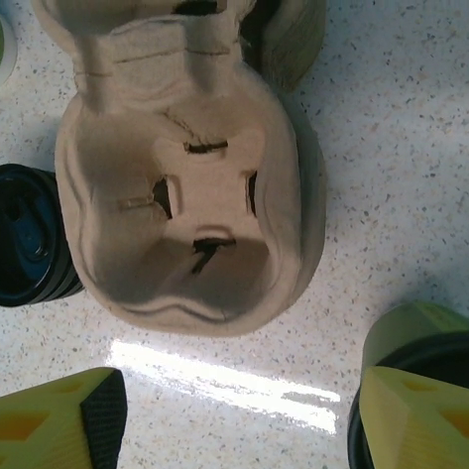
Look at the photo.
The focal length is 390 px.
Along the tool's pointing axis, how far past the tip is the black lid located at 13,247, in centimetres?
16.3

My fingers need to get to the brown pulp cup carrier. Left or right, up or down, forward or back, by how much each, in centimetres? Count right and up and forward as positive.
[-2.2, +1.8, +11.1]

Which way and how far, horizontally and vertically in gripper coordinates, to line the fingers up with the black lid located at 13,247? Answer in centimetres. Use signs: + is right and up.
[-15.2, -4.6]

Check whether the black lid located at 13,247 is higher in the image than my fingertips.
yes

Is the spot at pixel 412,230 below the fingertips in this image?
no

